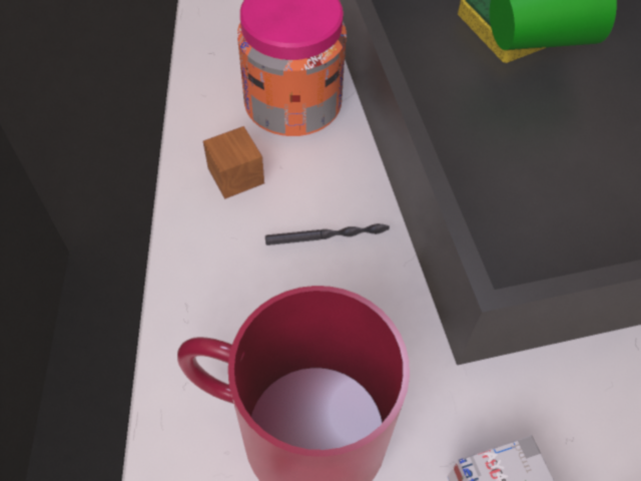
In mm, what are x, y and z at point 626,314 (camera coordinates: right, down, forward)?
(194, 47, 436)

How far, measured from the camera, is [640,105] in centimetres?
56.6

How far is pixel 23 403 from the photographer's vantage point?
0.98 metres

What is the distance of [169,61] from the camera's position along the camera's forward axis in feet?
4.77

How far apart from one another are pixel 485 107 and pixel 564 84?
0.08 metres

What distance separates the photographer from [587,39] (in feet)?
1.78

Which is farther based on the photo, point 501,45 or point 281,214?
point 501,45

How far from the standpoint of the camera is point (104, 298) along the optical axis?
1.14 m

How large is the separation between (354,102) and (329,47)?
0.09 metres

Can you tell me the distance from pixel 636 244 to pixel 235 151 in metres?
0.29

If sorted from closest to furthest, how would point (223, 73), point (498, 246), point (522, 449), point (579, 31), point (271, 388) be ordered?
1. point (522, 449)
2. point (271, 388)
3. point (498, 246)
4. point (579, 31)
5. point (223, 73)

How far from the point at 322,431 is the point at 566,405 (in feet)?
0.50

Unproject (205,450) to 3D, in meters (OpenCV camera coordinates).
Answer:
(-0.068, 0.125, 0.409)

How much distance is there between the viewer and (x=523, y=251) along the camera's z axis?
486 millimetres

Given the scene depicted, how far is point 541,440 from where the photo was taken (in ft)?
1.36

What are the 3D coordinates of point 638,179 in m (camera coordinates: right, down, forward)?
(0.242, -0.046, 0.523)

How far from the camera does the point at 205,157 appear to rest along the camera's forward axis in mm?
513

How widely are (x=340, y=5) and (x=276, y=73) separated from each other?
6.7 centimetres

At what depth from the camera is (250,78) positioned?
50.3 cm

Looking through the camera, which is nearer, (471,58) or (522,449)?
(522,449)

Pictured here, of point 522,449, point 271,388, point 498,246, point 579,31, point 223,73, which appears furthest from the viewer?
point 223,73

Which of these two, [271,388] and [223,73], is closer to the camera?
[271,388]

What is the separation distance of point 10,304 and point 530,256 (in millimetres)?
737
